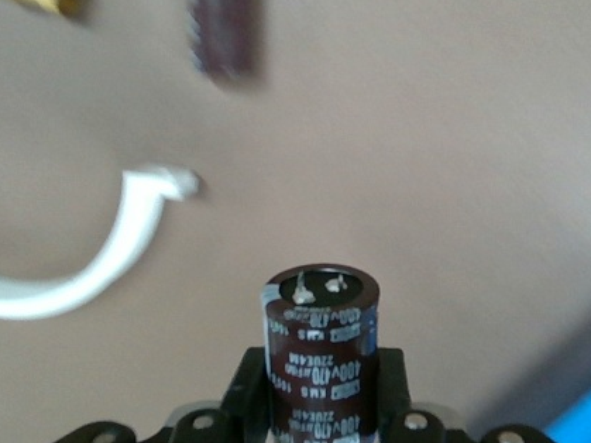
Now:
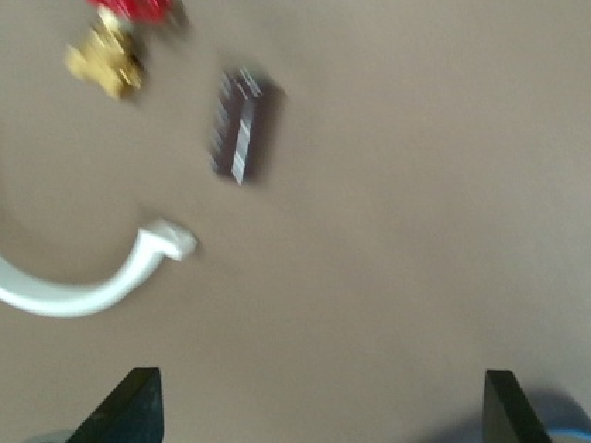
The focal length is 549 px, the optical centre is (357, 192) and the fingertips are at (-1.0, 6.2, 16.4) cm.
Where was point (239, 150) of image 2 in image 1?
[226, 36]
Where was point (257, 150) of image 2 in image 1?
[247, 35]
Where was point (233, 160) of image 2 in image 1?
[220, 49]
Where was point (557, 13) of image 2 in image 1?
out of view
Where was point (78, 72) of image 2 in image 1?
out of view
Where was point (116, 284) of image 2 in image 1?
[111, 254]
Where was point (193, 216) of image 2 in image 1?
[186, 149]
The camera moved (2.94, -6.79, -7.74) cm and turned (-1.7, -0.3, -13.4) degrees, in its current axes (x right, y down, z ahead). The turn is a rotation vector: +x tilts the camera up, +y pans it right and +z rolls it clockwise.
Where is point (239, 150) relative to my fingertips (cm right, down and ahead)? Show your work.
Match in image 1: (226, 36)
Lens distortion: small
With the camera's turn undone = (226, 36) rotated by (1.7, 0.3, 13.4) degrees = (270, -8)
Parallax in y = -8 - 150 = -158 px
Pixels from centre = -8 - 192 = -200 px
Depth = (focal length * move down - pixels from centre * move ahead) / parallax = (549 * (-6.79) - (-200) * (-7.74)) / (-158) = (-3727.71 - 1548) / (-158) = -5275.71 / (-158) = 33.4 cm
Right of the camera = (x - centre x) * depth / focal length = (239 - 357) * 33.4 / 549 = -7.2 cm
Down from the camera = (y - centre y) * depth / focal length = (150 - 192) * 33.4 / 549 = -2.6 cm
Offset = (right, down, depth) - fingertips = (-7.2, -2.6, 33.4) - (-1.0, 6.2, 16.4) = (-6.2, -8.8, 17.0) cm
Would closing now pinch that exact spot? no
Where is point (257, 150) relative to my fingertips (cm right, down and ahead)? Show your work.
Match in image 1: (247, 35)
Lens distortion: small
With the camera's turn undone = (247, 35) rotated by (1.7, 0.3, 13.4) degrees = (291, -4)
Parallax in y = -4 - 150 = -154 px
Pixels from centre = -4 - 192 = -196 px
Depth = (focal length * move down - pixels from centre * move ahead) / parallax = (549 * (-6.79) - (-196) * (-7.74)) / (-154) = (-3727.71 - 1517.04) / (-154) = -5244.75 / (-154) = 34.1 cm
Right of the camera = (x - centre x) * depth / focal length = (257 - 357) * 34.1 / 549 = -6.2 cm
Down from the camera = (y - centre y) * depth / focal length = (150 - 192) * 34.1 / 549 = -2.6 cm
Offset = (right, down, depth) - fingertips = (-6.2, -2.6, 34.1) - (-1.0, 6.2, 16.4) = (-5.2, -8.8, 17.7) cm
Would closing now pinch that exact spot? no
